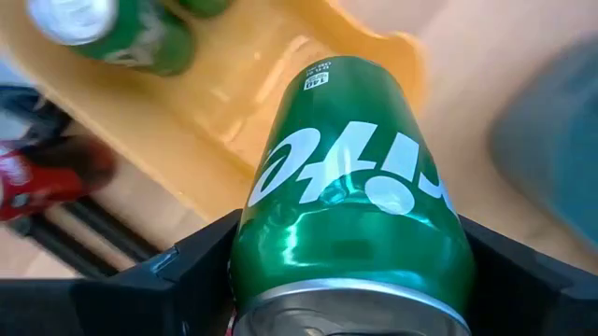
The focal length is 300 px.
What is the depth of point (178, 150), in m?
0.26
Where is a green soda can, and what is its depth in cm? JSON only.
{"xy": [351, 257], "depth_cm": 6.3}
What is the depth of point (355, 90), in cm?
10.5
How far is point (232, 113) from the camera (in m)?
0.32
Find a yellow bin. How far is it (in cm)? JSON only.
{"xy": [185, 122], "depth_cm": 32.1}
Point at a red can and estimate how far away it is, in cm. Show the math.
Pixel: (54, 171)
Opposite edges: (52, 140), (58, 202)
Size in the image = sqrt((58 - 52)^2 + (202 - 140)^2) = 62 px
Physical size ≈ 5.8 cm
Distance from the camera = focal length * physical size / size in the image = 300 * 5.8 / 62 = 28.1 cm
